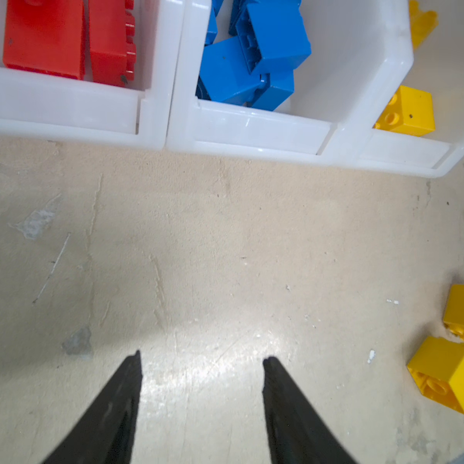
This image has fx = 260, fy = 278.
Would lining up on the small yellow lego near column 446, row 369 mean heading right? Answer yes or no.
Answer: yes
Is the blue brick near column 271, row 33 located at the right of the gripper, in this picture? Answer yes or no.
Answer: yes
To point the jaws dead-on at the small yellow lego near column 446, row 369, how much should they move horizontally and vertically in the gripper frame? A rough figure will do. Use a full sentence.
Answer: The alignment correction needed for the small yellow lego near column 446, row 369 in the gripper frame is 8 in right and 4 in down.
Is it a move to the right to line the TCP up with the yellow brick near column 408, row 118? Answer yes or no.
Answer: yes
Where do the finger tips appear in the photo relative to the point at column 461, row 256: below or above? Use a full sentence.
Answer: The finger tips appear below the point at column 461, row 256 in the photo.
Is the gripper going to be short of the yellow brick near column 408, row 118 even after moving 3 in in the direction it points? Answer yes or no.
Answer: yes
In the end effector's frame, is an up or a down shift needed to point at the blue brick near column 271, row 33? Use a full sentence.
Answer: In gripper coordinates, pointing straight at the blue brick near column 271, row 33 requires the gripper to move up.
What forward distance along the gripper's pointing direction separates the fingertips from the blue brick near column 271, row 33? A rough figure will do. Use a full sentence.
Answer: Ignoring sideways offset, the blue brick near column 271, row 33 is ahead of the fingertips along the gripper's pointing direction by 5 in.
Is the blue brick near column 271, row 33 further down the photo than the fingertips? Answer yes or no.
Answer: No.
